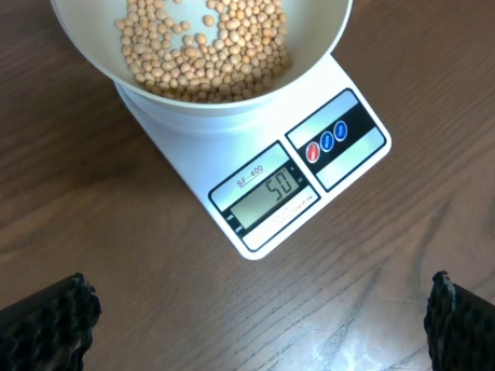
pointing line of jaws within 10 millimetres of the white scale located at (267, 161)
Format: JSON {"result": false}
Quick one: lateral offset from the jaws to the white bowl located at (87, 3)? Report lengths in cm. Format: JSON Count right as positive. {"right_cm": -10.5}
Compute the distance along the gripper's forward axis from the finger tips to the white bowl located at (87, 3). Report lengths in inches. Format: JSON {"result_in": 6.3}
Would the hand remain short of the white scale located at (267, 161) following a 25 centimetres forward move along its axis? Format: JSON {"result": false}
